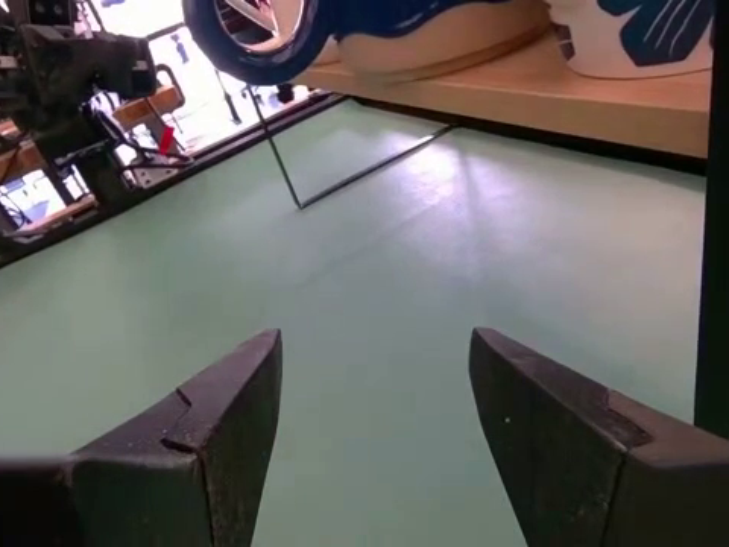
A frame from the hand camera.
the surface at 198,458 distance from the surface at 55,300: 21.7 inches
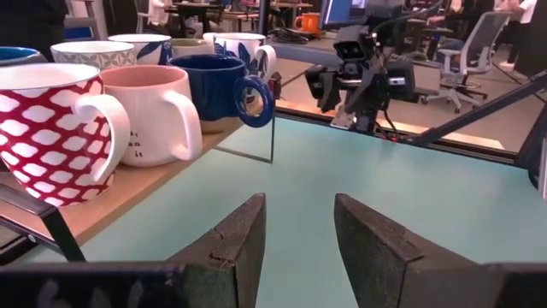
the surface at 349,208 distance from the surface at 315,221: 14.7 inches
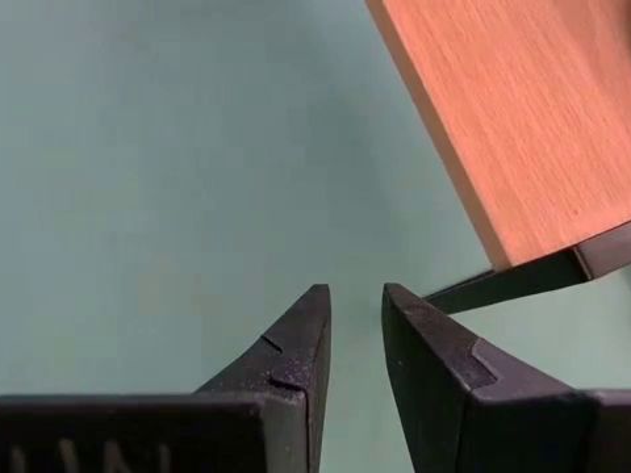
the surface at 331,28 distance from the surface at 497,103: 8.8 inches
